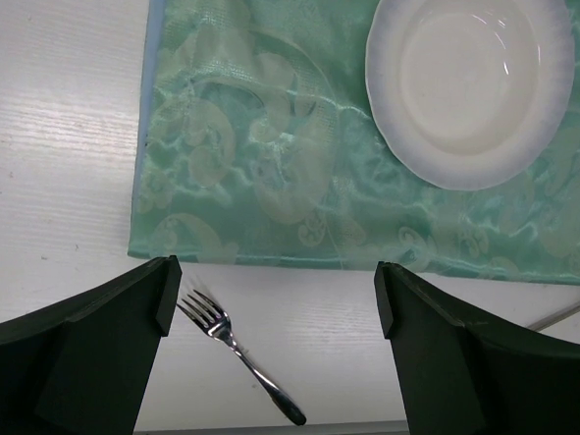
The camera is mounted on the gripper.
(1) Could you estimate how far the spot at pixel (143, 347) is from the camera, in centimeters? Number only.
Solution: 12.3
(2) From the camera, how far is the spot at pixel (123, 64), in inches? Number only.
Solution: 11.8
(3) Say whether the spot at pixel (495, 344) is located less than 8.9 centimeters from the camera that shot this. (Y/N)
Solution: Y
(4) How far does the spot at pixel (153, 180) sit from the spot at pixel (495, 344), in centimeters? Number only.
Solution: 29.1
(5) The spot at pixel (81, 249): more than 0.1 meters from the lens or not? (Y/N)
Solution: Y
